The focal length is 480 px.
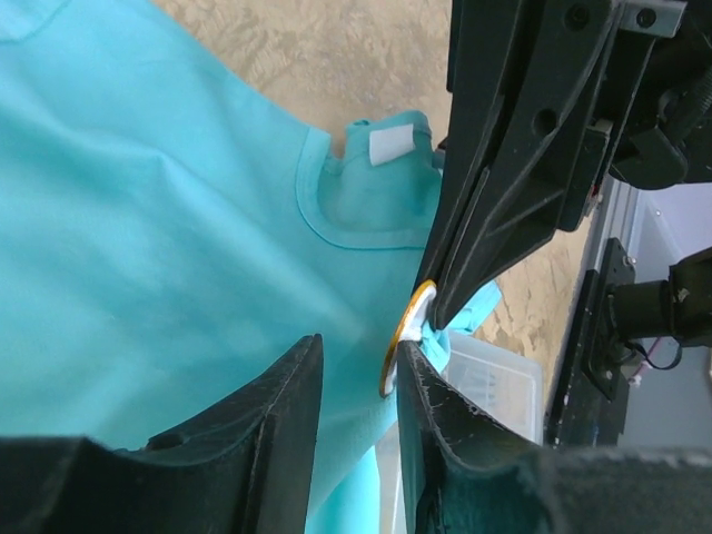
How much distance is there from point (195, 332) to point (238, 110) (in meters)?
0.121

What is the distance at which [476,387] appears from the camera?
0.304 meters

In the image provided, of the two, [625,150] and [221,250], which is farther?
[625,150]

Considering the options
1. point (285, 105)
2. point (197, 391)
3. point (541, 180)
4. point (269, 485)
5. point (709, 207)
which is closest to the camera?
point (269, 485)

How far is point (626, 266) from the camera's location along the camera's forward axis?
588mm

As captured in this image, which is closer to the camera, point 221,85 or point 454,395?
point 454,395

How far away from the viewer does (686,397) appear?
0.696m

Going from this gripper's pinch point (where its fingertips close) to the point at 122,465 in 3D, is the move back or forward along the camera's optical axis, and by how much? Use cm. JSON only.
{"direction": "back", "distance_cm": 10.8}

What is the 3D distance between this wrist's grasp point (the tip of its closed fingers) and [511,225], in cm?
8.1

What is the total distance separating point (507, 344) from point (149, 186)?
1.028 feet

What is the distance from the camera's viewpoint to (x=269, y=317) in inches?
9.27

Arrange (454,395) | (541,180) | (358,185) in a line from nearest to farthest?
(454,395) < (541,180) < (358,185)

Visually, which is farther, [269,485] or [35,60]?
[35,60]

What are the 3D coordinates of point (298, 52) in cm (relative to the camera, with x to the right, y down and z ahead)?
(-3.6, -13.4, 30.3)

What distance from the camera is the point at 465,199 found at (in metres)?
0.173

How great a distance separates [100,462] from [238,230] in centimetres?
19.6

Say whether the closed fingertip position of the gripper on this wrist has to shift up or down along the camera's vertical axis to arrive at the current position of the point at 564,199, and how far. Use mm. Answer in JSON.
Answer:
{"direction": "up", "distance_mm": 54}

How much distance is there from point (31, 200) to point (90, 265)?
0.032 metres

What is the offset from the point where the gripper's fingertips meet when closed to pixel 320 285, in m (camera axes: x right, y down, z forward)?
(-0.018, -0.016, 0.093)

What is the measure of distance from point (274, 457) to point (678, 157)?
0.270m

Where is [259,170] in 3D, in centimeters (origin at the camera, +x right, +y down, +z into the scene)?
(-5.2, -5.2, 26.5)

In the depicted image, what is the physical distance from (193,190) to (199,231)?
0.74 inches

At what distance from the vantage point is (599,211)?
60.5 centimetres

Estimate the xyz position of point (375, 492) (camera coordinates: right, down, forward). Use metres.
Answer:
(0.011, 0.120, 0.255)

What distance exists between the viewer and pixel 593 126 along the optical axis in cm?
18.6

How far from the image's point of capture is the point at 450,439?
0.074 meters

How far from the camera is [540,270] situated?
1.530 feet
